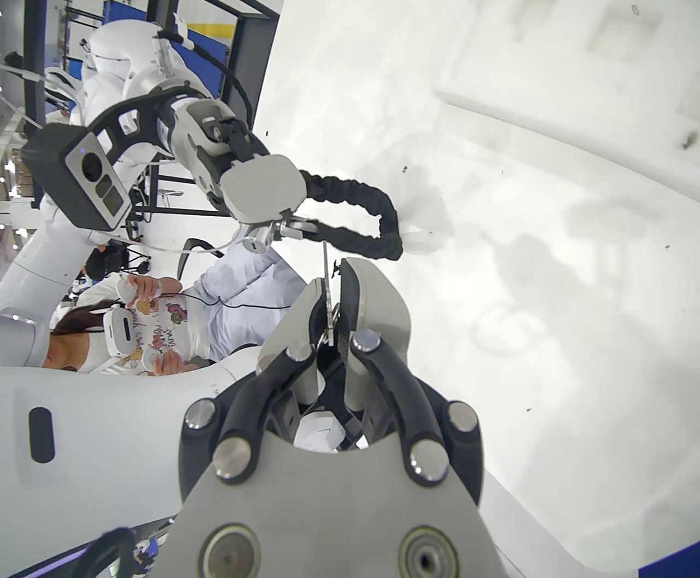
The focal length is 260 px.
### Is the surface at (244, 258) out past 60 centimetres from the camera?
yes

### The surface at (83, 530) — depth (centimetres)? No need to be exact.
It's roughly 26 centimetres from the lens.

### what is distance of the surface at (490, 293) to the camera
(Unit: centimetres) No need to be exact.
Approximately 33 centimetres.

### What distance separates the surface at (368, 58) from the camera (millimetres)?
The surface at (368, 58) sits about 412 millimetres away.

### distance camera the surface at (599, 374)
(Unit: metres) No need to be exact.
About 0.26 metres.

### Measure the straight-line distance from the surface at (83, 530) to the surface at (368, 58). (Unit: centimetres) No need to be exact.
I'd say 76 centimetres.

